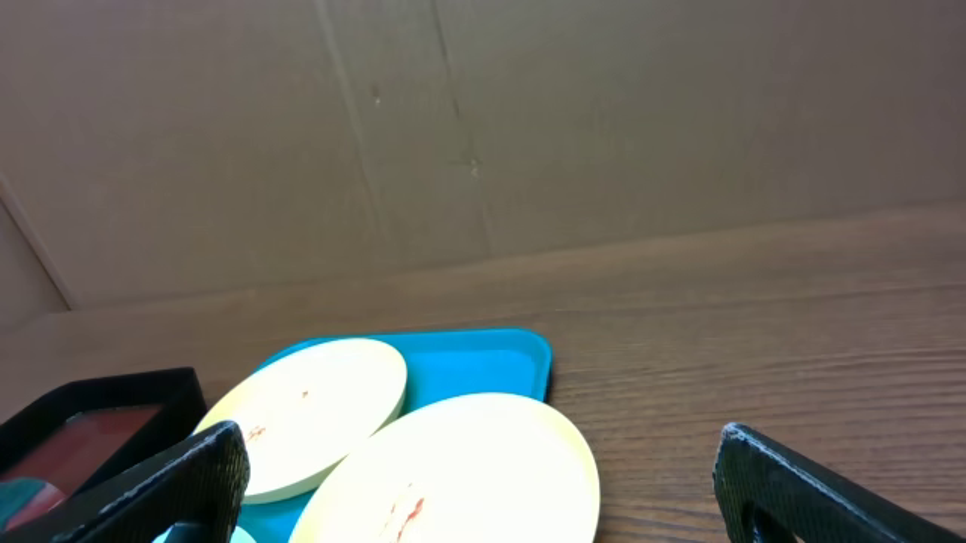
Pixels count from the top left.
If the robot picked up the plate at [474, 472], which way would it have to carry it in the image to reach the tray at [461, 361], down or up? Return JSON. -> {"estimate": "up"}
Can you tell me which way the gripper should slide sideways to avoid the tray at [461, 361]? Return JSON. -> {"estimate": "right"}
